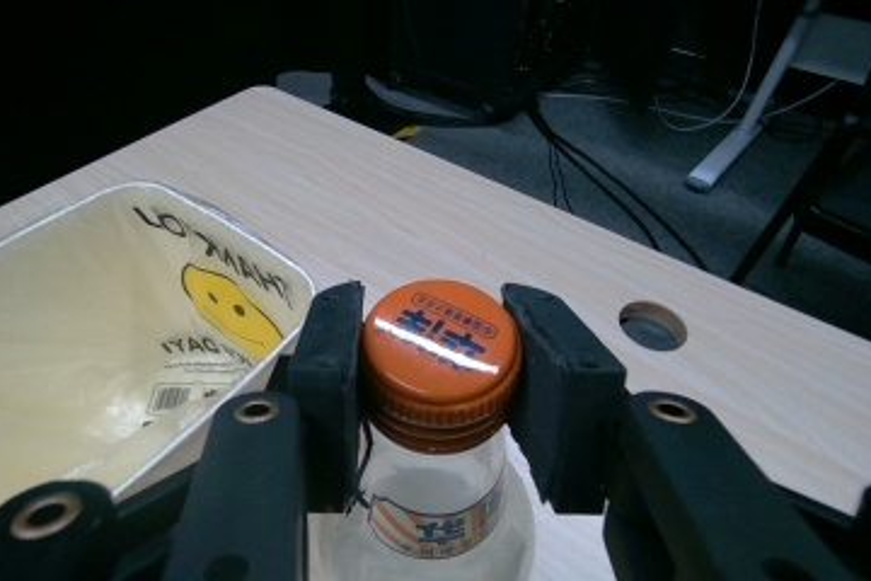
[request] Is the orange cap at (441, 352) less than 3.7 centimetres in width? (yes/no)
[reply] yes
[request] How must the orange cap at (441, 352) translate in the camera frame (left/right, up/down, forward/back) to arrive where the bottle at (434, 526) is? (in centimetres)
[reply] left 0.0 centimetres, then down 3.3 centimetres, then forward 0.9 centimetres
